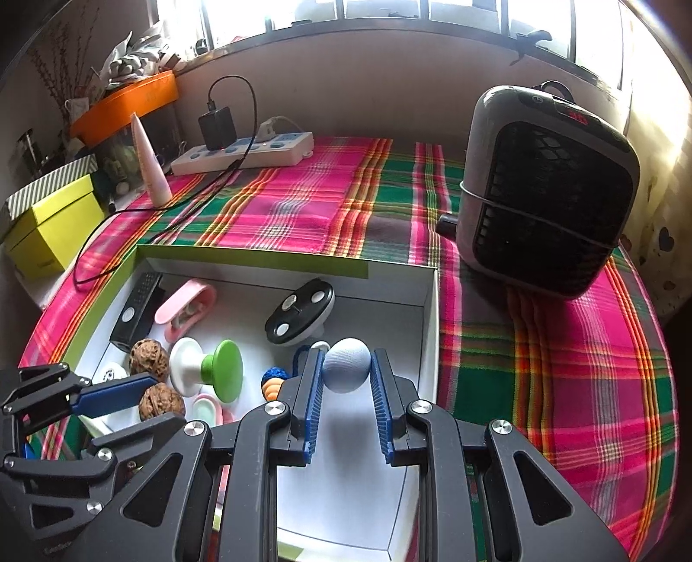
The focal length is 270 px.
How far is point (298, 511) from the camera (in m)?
0.092
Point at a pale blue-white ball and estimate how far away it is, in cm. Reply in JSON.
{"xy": [347, 365], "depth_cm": 10.7}
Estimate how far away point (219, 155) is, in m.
0.330
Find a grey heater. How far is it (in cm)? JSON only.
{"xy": [545, 190], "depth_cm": 10.6}
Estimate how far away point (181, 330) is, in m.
0.153
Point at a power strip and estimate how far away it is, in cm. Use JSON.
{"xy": [270, 156], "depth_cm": 31.3}
